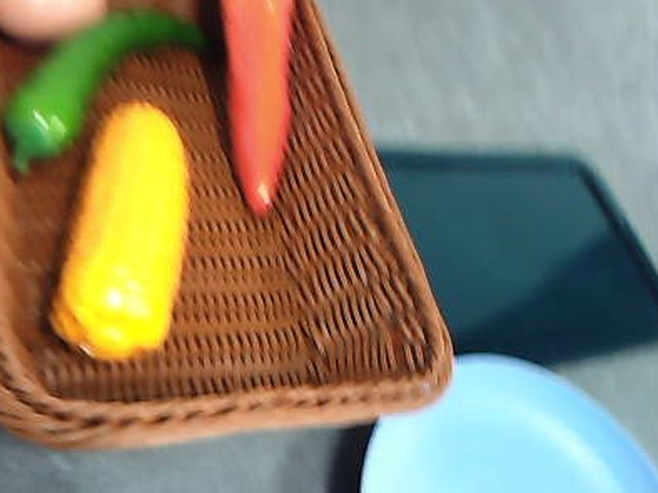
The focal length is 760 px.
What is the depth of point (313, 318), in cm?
37.4
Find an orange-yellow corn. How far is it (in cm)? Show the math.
Location: (114, 299)
Edge pixels: (77, 219), (183, 247)
Size in pixels = sqrt((183 - 77)^2 + (247 - 219)^2) = 110 px
True size: about 4.3 cm
Depth = focal length * true size / size in pixels = 760 * 4.3 / 110 = 29.7 cm
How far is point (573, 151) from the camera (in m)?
0.595
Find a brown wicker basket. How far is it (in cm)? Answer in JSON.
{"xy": [308, 321], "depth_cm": 37.5}
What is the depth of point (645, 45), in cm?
75.3
